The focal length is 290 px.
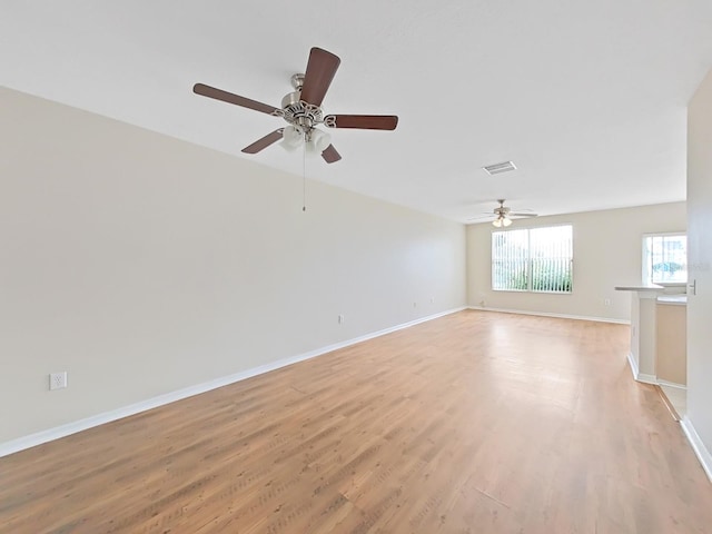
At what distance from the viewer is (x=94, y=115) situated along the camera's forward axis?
2371 millimetres

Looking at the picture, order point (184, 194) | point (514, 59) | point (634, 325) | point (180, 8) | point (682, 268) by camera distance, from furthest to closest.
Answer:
point (682, 268)
point (634, 325)
point (184, 194)
point (514, 59)
point (180, 8)

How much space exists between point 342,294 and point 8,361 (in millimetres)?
3338

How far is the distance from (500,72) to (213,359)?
3.50 m

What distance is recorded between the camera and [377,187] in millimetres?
4523

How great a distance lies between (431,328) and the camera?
574cm

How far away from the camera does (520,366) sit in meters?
3.60

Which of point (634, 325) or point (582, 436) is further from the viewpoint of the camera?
point (634, 325)

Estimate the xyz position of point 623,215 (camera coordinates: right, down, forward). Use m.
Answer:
(5.52, -1.07, 6.04)

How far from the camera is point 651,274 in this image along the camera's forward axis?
5.83 meters

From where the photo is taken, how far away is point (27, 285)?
6.88 feet

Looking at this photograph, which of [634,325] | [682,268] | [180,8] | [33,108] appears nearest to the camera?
[180,8]

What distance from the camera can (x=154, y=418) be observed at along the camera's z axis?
2.46 meters

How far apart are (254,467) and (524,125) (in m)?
3.31

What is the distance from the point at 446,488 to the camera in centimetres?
166

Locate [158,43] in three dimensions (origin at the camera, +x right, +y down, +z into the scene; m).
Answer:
(-1.09, -1.23, 1.62)

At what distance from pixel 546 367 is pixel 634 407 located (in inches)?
39.4

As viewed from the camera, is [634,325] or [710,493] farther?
[634,325]

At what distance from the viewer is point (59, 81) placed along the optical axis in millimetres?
1957

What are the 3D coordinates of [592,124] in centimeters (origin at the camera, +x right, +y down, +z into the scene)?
(201, -122, 249)

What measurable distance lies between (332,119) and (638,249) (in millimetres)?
7114

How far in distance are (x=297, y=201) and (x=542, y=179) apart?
338cm

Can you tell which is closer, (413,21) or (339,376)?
(413,21)
